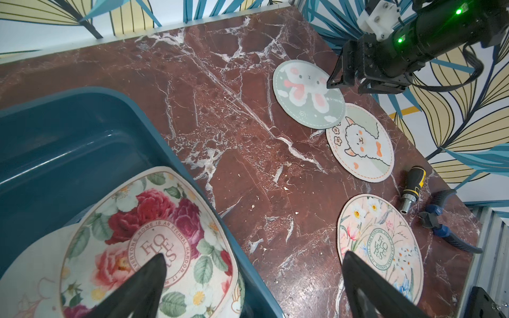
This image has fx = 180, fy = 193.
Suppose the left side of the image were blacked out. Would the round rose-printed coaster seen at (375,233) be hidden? no
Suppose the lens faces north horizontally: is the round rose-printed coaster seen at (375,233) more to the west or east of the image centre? east
